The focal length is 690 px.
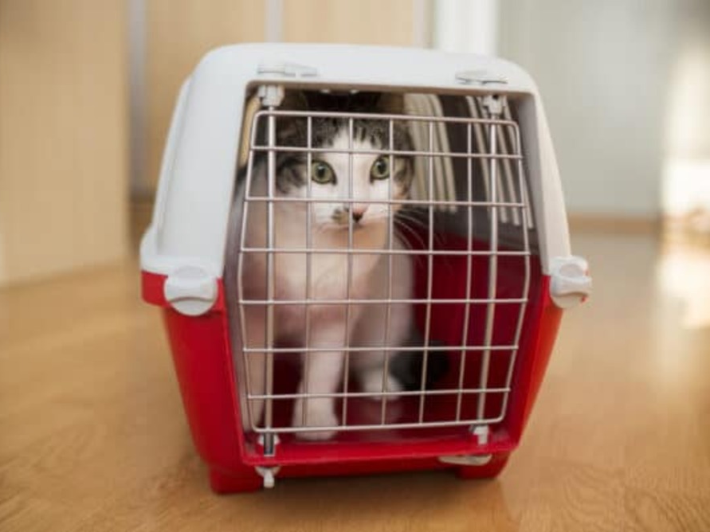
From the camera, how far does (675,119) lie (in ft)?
12.4

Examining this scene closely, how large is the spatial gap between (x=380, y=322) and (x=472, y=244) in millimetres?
184

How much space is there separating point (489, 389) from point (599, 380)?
573 millimetres

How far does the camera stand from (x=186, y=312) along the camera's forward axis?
66 centimetres

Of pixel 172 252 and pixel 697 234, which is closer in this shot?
pixel 172 252

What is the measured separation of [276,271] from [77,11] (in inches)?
67.2

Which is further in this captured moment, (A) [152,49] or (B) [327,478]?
(A) [152,49]

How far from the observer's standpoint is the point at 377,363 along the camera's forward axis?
104 cm

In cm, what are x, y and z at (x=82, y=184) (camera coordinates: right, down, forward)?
(-90, -27, 224)

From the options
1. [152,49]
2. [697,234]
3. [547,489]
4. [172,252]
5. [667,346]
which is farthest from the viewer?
[697,234]

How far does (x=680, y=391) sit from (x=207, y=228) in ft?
3.02

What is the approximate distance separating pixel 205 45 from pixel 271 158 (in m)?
2.71

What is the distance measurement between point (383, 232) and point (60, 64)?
160 cm

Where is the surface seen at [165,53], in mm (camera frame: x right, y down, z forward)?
(-873, -977, 3148)

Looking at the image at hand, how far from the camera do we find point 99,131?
230 centimetres

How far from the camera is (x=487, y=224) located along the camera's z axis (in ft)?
3.44

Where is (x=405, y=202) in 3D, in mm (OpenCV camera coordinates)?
(53, -66, 722)

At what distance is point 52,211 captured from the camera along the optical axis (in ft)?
6.95

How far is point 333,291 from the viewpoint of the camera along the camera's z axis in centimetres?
88

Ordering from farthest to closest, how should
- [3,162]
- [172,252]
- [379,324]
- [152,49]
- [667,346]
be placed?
1. [152,49]
2. [3,162]
3. [667,346]
4. [379,324]
5. [172,252]

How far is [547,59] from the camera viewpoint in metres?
3.89

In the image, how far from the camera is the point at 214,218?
0.68 m

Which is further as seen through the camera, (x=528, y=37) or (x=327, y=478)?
(x=528, y=37)
